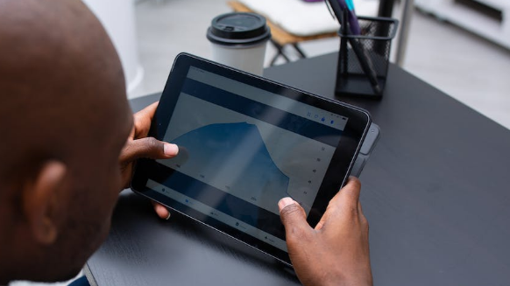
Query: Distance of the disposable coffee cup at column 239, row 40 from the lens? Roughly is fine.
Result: Around 45 inches.
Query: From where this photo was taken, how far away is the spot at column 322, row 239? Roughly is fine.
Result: Around 34 inches.
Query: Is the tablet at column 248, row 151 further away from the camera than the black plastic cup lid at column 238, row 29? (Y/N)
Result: N.
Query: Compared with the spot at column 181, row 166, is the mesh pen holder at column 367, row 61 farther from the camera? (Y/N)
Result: Y.
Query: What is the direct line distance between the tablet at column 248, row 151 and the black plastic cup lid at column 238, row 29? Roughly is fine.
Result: Around 11 inches.
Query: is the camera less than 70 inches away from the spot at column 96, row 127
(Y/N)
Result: Y.
